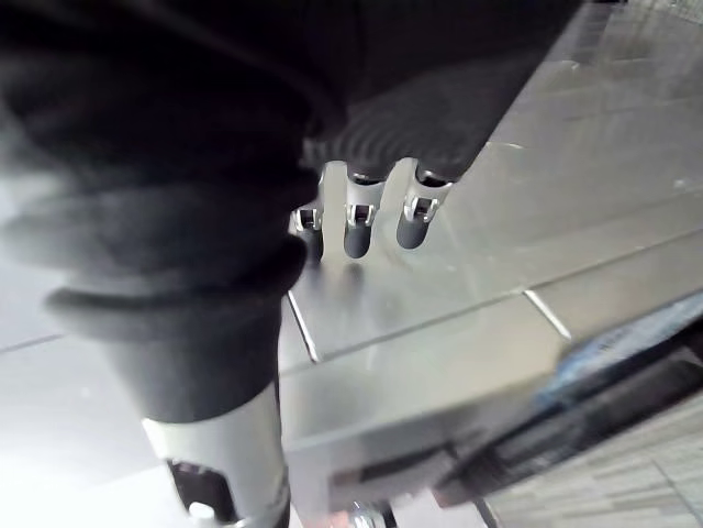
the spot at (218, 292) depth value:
0.05 m
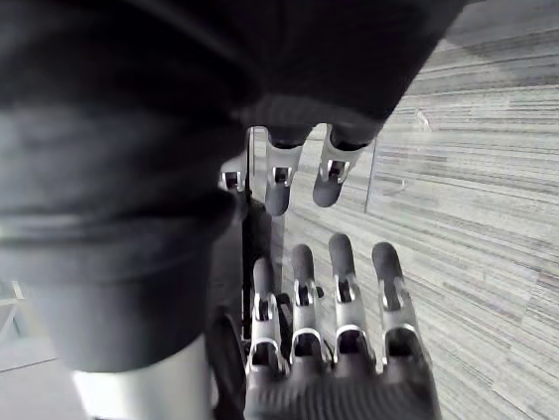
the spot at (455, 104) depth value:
0.76 m
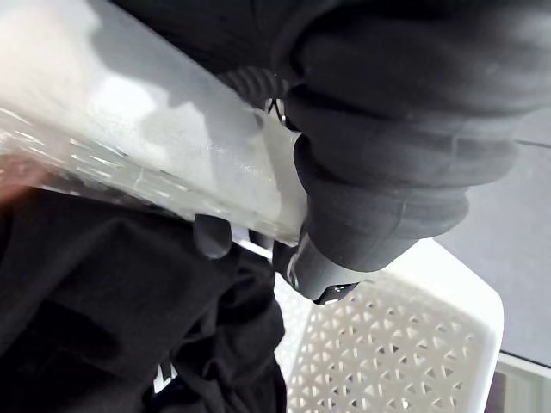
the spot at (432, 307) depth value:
0.20 m
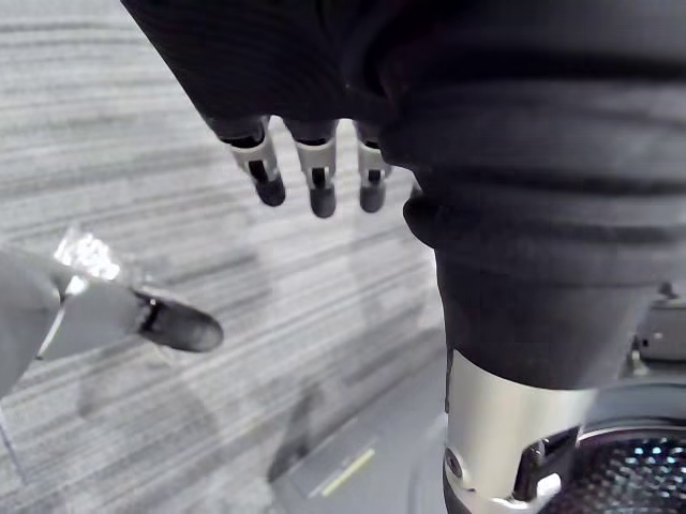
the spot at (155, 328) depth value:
0.50 m
